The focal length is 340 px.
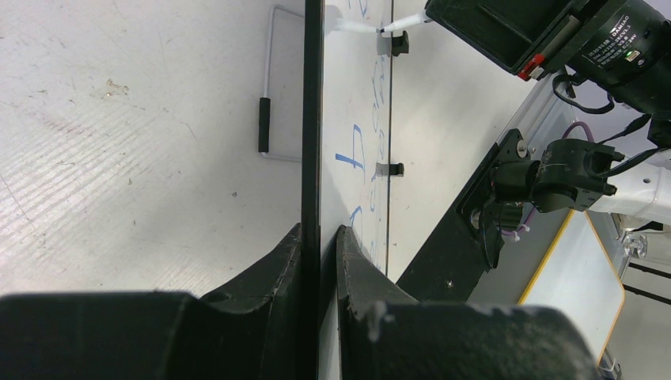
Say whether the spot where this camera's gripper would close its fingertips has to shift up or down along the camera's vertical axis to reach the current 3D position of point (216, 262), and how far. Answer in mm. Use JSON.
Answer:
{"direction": "down", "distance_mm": 45}

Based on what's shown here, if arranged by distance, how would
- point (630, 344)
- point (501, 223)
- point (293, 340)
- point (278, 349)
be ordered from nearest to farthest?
point (278, 349) < point (293, 340) < point (501, 223) < point (630, 344)

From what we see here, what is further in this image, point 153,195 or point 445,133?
point 445,133

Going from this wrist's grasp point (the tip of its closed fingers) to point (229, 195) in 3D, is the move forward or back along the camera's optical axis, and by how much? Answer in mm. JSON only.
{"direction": "forward", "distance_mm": 170}

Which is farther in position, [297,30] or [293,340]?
[297,30]

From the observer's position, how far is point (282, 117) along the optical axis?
0.35 m

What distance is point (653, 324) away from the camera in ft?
6.93

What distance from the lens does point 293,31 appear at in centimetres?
35.2

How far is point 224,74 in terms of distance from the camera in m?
0.32

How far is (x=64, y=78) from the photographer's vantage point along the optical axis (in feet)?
0.82

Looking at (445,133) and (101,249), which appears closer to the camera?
(101,249)

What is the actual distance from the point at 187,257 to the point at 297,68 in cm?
21.5

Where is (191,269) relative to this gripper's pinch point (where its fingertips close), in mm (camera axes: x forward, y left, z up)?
(152, 120, -50)

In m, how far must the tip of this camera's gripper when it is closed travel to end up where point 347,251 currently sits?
0.04

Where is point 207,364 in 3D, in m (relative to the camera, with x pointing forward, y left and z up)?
(0.044, 0.016, -0.022)

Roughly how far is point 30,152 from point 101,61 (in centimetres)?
8.5

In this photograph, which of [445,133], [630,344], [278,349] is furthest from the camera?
[630,344]

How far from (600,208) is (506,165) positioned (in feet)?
0.42

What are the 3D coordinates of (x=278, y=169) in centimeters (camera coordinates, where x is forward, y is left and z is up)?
(34.6, 5.5, 2.5)

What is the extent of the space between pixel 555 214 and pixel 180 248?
66.8 centimetres

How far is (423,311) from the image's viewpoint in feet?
0.11

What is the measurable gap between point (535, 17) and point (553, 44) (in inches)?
0.93

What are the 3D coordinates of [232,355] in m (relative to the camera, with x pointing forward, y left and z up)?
(0.053, 0.016, -0.025)

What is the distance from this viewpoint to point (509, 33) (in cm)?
25.0

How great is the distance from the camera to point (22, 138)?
240 mm

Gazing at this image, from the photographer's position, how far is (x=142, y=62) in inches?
10.98

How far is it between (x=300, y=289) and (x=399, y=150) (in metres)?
0.35
